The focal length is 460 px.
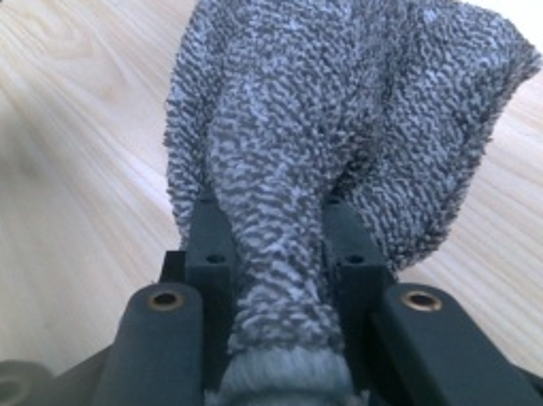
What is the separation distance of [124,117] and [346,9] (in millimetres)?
201

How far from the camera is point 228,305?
7.7 cm

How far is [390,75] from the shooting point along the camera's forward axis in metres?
0.116

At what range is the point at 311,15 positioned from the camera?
101 mm

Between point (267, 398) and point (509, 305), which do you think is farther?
point (509, 305)

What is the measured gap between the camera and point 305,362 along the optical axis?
0.072 metres

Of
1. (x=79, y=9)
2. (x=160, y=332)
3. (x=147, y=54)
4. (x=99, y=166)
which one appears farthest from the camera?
(x=79, y=9)

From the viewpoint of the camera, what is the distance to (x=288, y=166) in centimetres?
9.0

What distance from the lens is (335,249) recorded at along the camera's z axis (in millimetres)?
83

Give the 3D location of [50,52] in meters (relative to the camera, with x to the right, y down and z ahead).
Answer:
(-0.160, -0.109, 0.319)

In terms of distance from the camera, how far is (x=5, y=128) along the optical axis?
0.272 m

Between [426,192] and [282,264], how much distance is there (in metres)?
0.048

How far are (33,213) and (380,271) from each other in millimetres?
209

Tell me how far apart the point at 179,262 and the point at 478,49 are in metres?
0.090

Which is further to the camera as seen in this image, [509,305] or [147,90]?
[147,90]

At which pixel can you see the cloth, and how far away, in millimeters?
(341, 73), 97 millimeters

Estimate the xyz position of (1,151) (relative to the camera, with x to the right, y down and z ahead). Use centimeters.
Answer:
(-16.1, -3.0, 26.0)

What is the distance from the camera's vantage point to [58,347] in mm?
189
